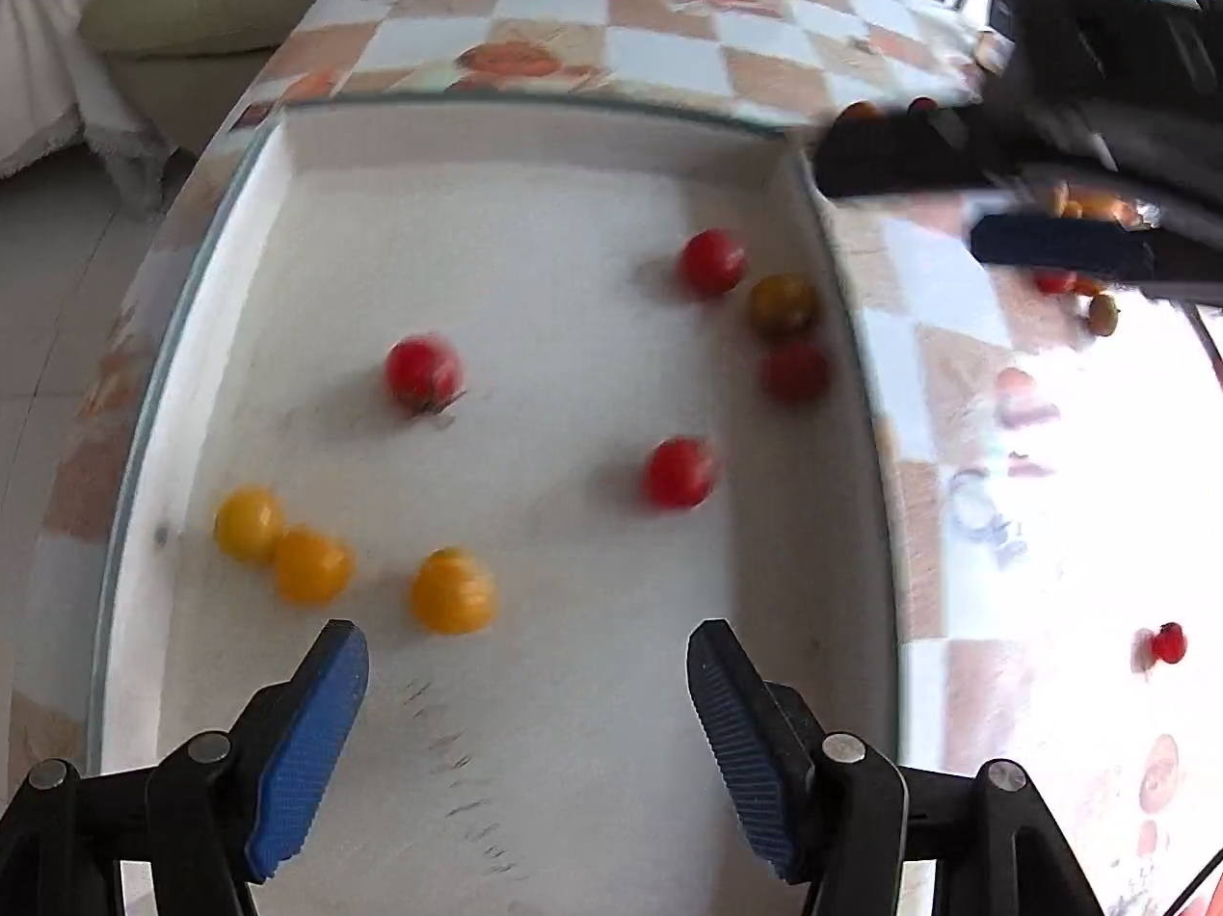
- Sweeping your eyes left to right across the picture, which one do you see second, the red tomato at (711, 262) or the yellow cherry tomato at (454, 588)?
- The red tomato.
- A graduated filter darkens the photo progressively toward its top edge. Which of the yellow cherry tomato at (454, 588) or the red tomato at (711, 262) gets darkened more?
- The red tomato.
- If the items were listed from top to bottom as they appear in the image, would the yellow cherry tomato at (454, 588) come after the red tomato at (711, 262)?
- Yes.
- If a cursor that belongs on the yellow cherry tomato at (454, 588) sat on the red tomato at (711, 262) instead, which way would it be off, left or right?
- Right.
